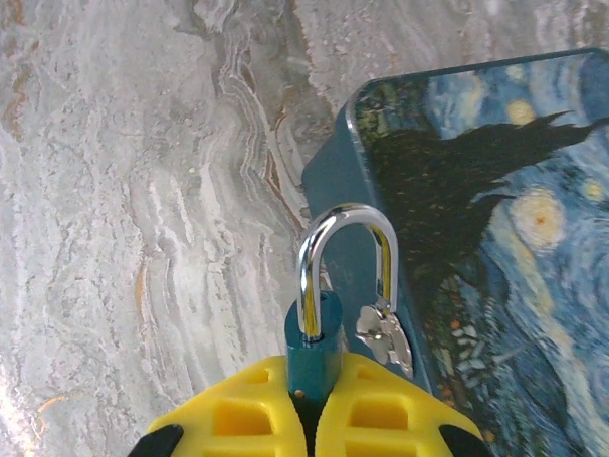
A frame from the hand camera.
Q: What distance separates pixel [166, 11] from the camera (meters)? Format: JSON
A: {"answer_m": 0.196}
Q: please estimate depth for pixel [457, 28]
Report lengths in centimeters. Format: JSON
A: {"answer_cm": 24.1}
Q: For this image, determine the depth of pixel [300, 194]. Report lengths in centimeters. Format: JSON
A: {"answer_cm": 19.8}
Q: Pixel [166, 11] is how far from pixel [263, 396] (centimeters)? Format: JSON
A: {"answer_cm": 19.6}
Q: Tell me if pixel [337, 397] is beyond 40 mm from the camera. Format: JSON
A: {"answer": true}
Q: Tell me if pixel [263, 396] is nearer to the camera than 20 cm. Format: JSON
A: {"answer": true}
